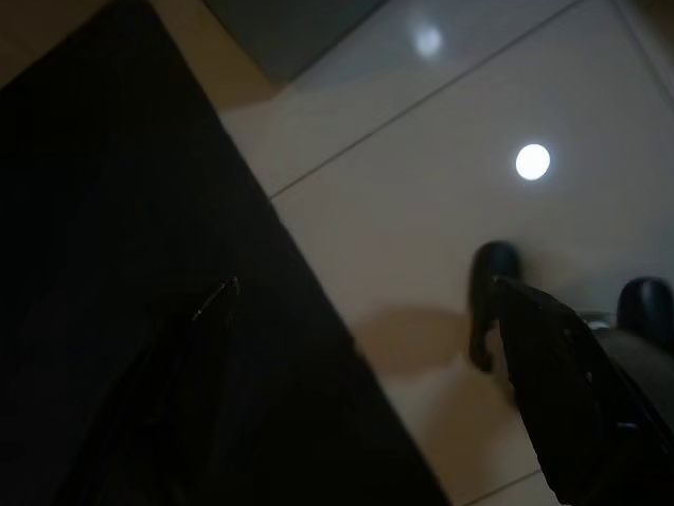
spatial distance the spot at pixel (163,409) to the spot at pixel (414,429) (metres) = 0.629
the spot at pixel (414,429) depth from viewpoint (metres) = 0.633
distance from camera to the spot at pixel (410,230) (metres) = 0.626
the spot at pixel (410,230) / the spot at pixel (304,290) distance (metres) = 0.179
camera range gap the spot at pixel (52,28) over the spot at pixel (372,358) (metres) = 0.156
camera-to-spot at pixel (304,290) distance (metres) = 0.636
